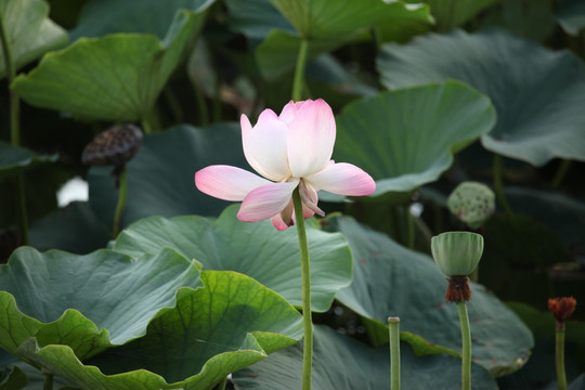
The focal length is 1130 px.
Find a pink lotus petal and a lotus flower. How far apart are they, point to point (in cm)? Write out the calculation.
Pink lotus petal: at (311, 138), depth ≈ 122.9 cm
Lotus flower: at (286, 166), depth ≈ 125.3 cm
Offset across the image ≈ 4.1 cm
Depth offset = 125.3 − 122.9 = 2.4 cm
Distance = √(offset across the image² + depth offset²) = √(4.1² + 2.4²) = 4.8 cm
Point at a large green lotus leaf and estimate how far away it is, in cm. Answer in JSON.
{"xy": [249, 252], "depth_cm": 163.9}
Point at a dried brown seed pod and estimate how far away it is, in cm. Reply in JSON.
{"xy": [113, 146], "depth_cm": 180.4}
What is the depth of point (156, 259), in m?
1.49
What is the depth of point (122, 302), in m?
1.47
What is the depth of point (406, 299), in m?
1.78
